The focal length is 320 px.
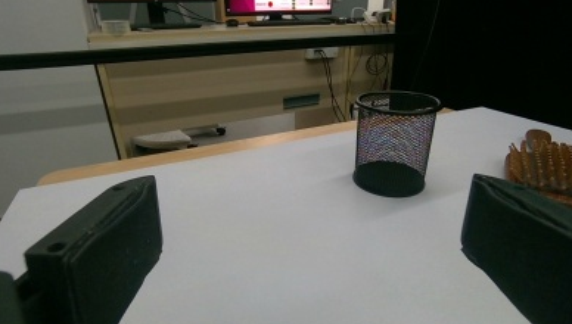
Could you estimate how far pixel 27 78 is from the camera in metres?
1.12

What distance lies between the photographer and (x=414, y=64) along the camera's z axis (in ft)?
4.79

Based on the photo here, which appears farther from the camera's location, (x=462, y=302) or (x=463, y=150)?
(x=463, y=150)

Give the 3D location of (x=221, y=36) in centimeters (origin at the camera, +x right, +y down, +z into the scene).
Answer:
(-27.0, -53.0, 134.4)

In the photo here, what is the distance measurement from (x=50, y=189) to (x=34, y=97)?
3.434ft

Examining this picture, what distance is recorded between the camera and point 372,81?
1.81 metres

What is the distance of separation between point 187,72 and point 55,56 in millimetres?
545

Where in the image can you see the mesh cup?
[394, 142]

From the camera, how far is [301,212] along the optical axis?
0.33 metres

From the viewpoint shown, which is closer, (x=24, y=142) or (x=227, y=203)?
(x=227, y=203)

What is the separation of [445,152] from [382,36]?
1.04 meters

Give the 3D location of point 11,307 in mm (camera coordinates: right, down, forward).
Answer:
(-43, 23, 48)

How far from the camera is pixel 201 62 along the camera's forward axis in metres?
1.39

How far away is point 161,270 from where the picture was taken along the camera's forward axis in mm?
254

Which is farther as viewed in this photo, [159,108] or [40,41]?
[159,108]

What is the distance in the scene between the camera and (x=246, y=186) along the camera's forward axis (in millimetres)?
381

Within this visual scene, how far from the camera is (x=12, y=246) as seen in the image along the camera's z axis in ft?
0.91

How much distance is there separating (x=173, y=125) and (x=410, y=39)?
112.5cm
